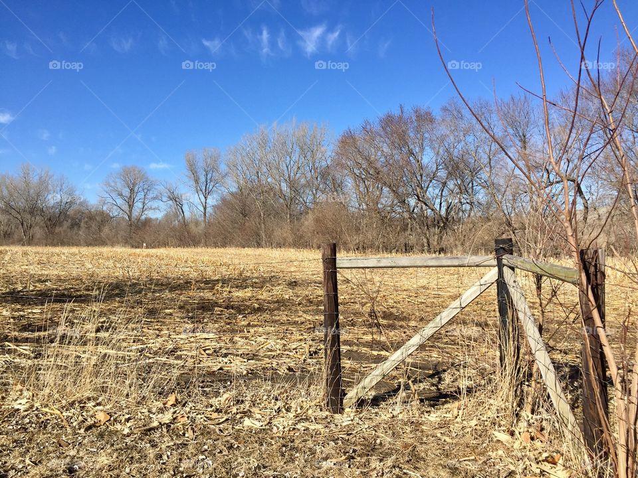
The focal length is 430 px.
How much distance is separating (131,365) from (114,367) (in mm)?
374

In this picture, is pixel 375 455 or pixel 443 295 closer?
pixel 375 455

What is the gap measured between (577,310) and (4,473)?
4.41 meters

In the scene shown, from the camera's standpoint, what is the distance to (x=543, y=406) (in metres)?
3.63

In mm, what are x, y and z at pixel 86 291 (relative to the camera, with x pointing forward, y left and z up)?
(10242, 5571, -1248)

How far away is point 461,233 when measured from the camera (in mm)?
27016

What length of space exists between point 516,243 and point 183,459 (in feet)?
12.5

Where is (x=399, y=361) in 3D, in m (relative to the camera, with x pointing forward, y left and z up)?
(3.95, -0.74, -1.13)

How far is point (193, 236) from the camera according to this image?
54.4 meters

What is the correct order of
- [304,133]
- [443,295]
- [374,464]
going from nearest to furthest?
[374,464] → [443,295] → [304,133]

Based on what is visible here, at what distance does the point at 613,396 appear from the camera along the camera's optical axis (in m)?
4.02

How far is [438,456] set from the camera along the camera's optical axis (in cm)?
318

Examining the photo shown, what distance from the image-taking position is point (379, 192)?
32.5 metres

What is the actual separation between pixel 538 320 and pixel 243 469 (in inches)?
118

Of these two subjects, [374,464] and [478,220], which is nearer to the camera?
[374,464]

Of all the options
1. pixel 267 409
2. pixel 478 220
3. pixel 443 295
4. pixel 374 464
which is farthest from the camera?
pixel 478 220

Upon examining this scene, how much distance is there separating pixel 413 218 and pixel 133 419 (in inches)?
1170

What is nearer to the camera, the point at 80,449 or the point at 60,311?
the point at 80,449

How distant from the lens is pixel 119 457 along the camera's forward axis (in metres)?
3.17

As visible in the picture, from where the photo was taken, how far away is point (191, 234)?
2148 inches

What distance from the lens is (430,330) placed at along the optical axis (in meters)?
3.84

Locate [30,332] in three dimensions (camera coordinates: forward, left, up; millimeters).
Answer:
(6234, 4194, -1369)

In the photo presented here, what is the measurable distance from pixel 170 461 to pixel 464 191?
30.9 m
